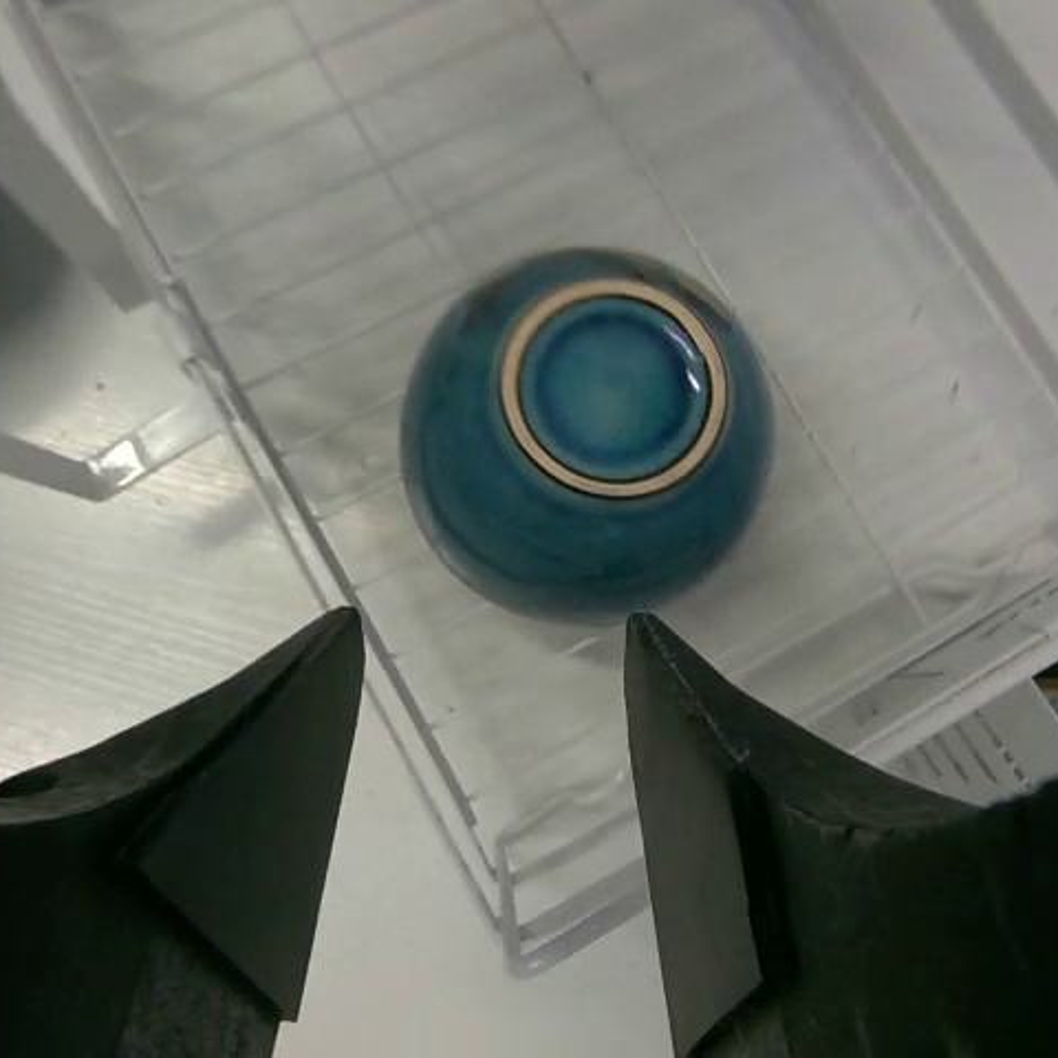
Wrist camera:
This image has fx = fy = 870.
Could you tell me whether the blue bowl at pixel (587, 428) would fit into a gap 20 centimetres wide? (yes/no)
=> Yes.
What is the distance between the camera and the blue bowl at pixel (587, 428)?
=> Around 22.2 centimetres.
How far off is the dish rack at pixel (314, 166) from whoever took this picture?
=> Around 35.0 centimetres.
